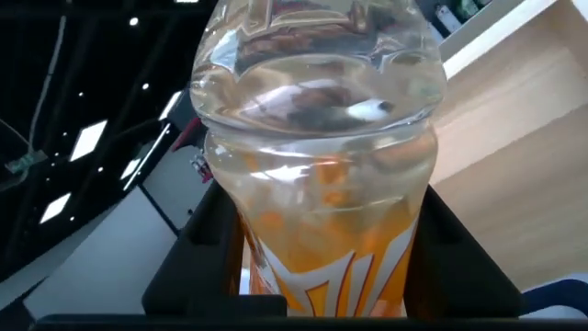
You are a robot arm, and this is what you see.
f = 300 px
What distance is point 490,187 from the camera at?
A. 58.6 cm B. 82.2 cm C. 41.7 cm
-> C
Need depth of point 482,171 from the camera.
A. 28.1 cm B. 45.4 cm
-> B
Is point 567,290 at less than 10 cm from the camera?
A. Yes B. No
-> B
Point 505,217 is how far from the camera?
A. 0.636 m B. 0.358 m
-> B
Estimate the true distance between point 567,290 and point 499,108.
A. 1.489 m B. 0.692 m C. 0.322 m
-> C
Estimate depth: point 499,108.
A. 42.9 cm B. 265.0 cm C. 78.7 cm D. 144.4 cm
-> A
